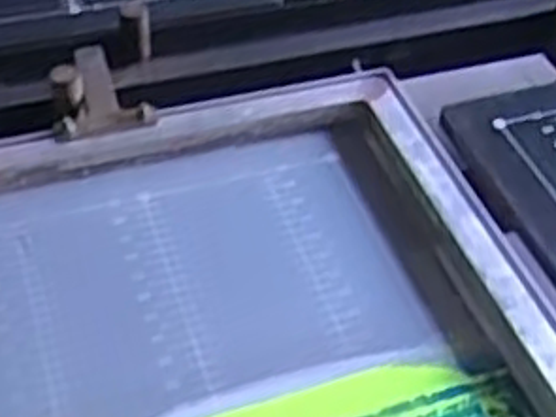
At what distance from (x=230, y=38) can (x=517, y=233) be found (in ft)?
1.067

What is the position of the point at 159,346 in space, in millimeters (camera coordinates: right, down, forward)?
(-80, 93, 733)

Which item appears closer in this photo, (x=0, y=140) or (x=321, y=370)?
(x=321, y=370)

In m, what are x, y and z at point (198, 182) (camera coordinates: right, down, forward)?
(-0.062, -0.021, 0.845)

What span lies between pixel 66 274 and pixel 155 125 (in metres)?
0.148

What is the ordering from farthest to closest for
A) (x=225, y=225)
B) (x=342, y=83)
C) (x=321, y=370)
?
(x=342, y=83) → (x=225, y=225) → (x=321, y=370)

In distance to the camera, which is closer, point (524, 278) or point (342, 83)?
point (524, 278)

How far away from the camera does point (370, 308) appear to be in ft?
2.487

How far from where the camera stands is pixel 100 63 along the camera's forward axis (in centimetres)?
87.5

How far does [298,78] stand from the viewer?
0.947 m

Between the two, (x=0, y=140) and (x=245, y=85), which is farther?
(x=245, y=85)

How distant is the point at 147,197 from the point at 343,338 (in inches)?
7.76

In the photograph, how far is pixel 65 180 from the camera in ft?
2.738

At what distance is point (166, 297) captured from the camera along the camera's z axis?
76.3cm

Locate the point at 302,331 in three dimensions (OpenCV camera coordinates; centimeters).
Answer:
(1.7, 8.5, 74.6)

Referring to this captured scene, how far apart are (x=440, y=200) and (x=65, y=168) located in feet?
0.956

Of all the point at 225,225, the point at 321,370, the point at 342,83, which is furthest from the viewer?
the point at 342,83

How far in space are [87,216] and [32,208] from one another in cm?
4.1

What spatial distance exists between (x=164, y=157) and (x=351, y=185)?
0.495 feet

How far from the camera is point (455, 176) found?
82.5 cm

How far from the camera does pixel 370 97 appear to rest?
884 millimetres

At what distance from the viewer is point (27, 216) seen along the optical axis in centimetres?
80.9

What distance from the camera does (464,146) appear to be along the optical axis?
0.889m
